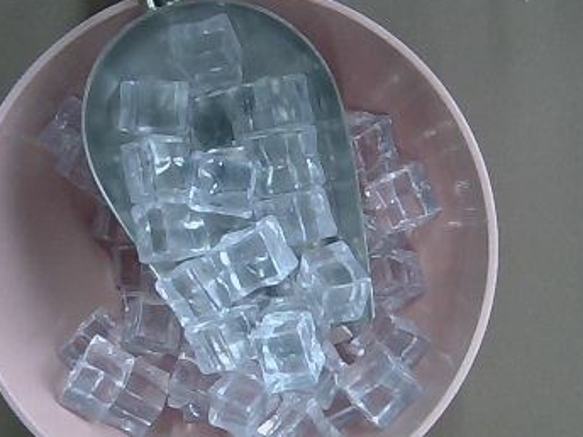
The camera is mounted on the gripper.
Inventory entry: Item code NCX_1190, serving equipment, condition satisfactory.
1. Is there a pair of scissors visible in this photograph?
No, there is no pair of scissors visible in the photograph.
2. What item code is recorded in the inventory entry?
The recorded item code is NCX_1190.
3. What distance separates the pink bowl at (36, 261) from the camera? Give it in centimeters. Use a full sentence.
The distance between the lens and the pink bowl at (36, 261) is 33.1 centimeters.
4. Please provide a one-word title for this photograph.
Ice
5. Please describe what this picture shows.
The picture shows a metal scoop resting among clear, ice-like cubes in a round pink container.
